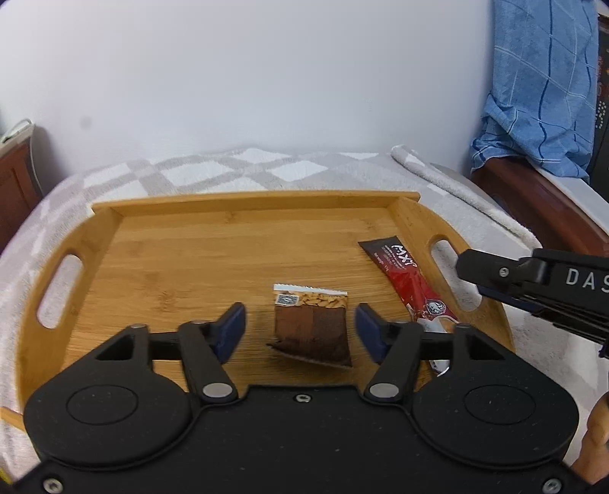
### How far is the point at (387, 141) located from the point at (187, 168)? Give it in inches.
15.3 in

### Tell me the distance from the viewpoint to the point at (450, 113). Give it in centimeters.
50.6 cm

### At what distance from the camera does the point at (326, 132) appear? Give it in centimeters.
51.4 cm

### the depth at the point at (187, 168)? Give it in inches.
16.2 in

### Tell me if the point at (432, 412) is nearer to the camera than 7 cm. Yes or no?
yes

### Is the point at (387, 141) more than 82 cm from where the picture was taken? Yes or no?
no

